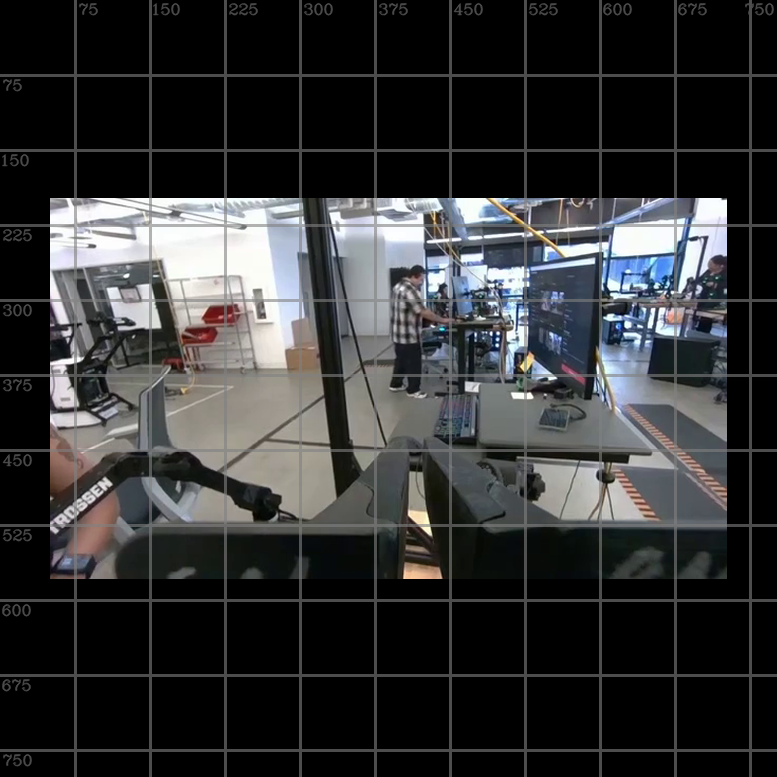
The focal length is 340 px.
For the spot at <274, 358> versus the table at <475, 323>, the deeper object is the spot at <274, 358>.
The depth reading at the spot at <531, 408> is 1.26 metres.
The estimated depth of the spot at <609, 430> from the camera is 1.06 metres.
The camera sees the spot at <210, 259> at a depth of 5.50 metres.
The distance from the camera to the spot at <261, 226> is 5.29 metres.
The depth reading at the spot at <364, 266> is 6.07 metres.
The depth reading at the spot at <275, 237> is 5.48 metres.
